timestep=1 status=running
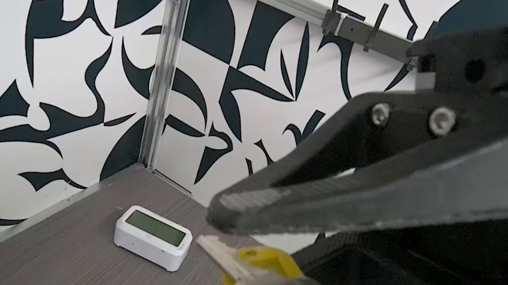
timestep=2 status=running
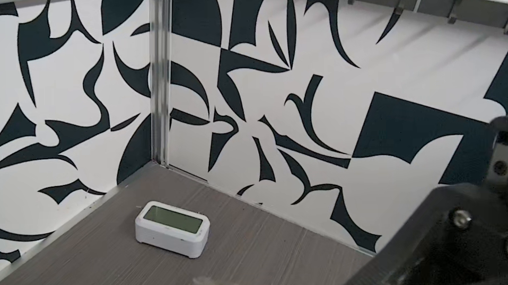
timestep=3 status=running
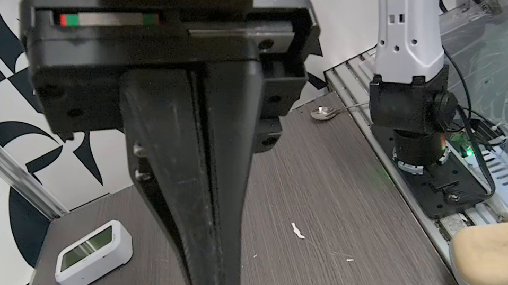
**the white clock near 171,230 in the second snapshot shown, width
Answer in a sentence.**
My estimate is 8.4 centimetres.

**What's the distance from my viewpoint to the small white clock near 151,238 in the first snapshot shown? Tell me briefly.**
Estimated at 65.0 centimetres.

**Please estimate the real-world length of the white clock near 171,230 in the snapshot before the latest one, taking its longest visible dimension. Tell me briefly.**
About 14.5 centimetres.

